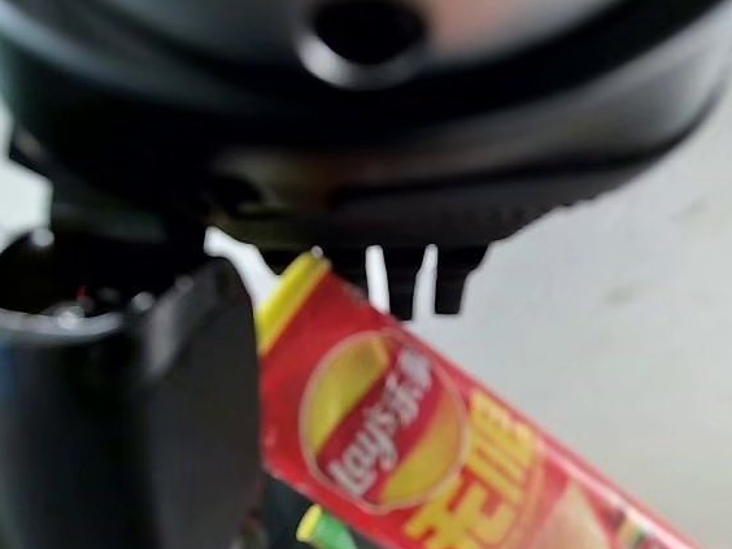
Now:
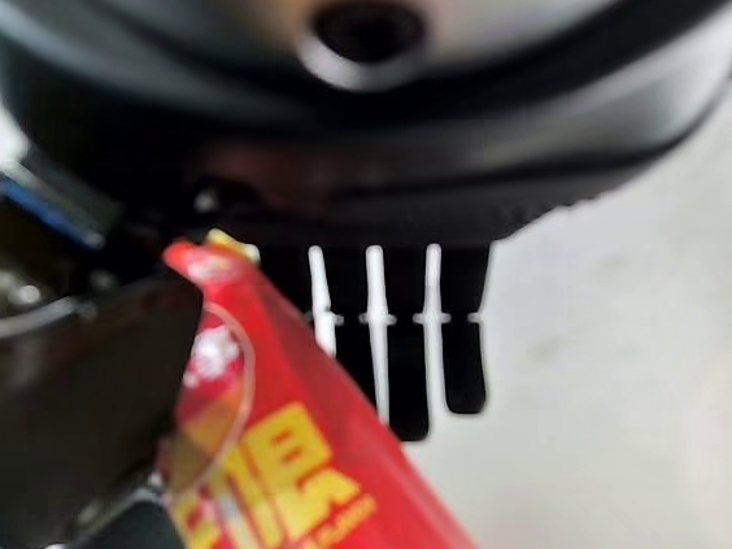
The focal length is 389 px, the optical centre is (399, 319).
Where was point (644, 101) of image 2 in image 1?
on the gripper
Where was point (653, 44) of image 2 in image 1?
on the gripper
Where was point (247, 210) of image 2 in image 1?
on the gripper
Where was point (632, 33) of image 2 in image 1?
on the gripper
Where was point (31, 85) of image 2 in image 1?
on the gripper
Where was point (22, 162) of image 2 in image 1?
on the gripper
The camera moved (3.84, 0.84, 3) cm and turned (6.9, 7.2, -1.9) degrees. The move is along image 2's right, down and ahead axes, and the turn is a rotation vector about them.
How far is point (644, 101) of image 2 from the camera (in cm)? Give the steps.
In image 1: it moves with the camera, so can't triangulate
Depth by eye ≈ 5.0 cm
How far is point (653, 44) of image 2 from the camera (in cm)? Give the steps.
In image 1: it moves with the camera, so can't triangulate
Depth by eye ≈ 4.5 cm
